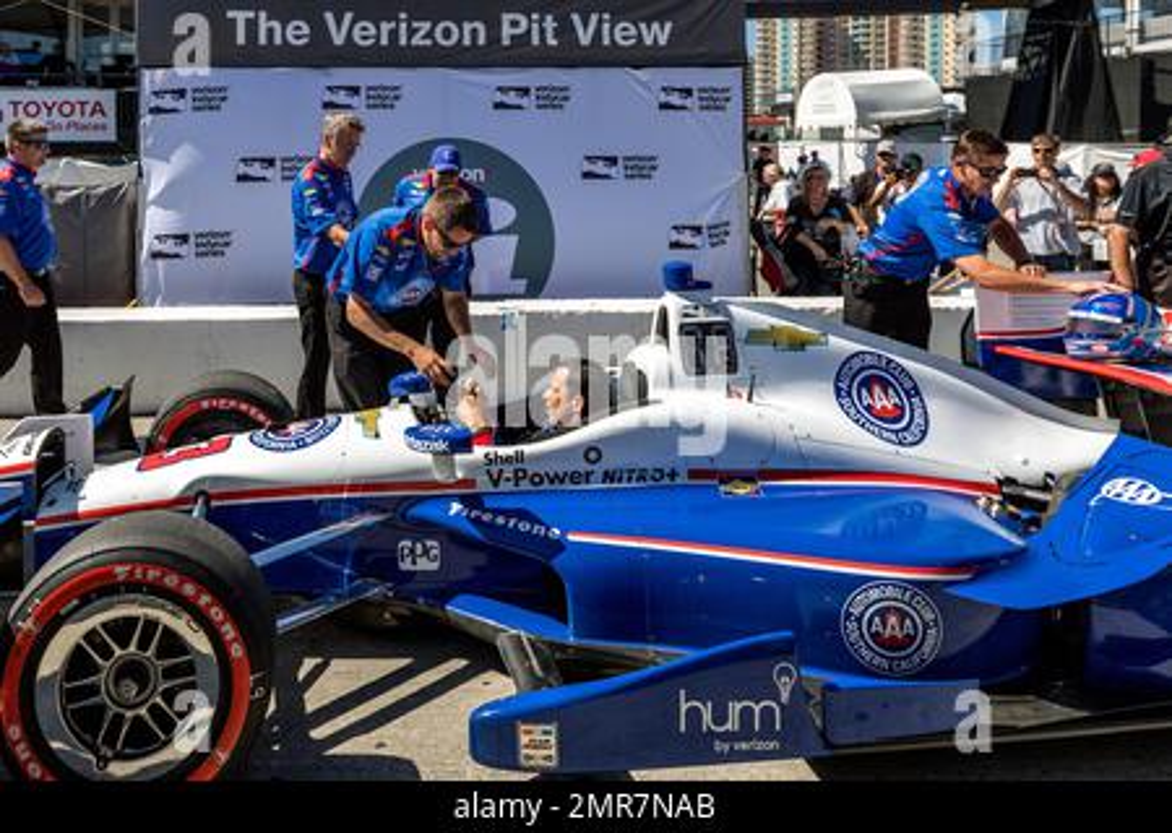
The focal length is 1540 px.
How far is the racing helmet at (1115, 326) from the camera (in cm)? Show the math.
Endpoints: (1064, 326), (1163, 326)
Physical size ~ 37.6 cm
Apparent size = 1163 - 1064 = 99 px
Depth = focal length * physical size / apparent size = 1540 * 37.6 / 99 = 584.9 cm
